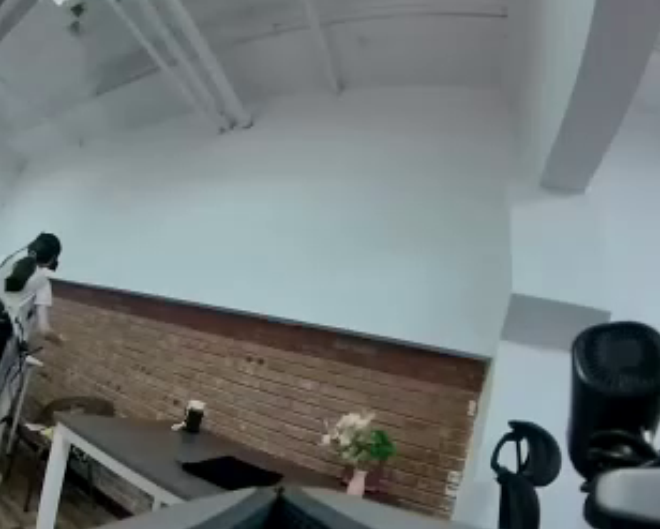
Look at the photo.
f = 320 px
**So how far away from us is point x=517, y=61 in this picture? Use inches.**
Looks like 64.3 inches.

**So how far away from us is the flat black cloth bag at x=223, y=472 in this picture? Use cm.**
Somewhere near 87.6 centimeters.

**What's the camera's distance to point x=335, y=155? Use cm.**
About 194.0 centimeters from the camera.

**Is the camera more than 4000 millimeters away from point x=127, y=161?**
nope

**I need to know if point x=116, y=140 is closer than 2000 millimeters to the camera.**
nope

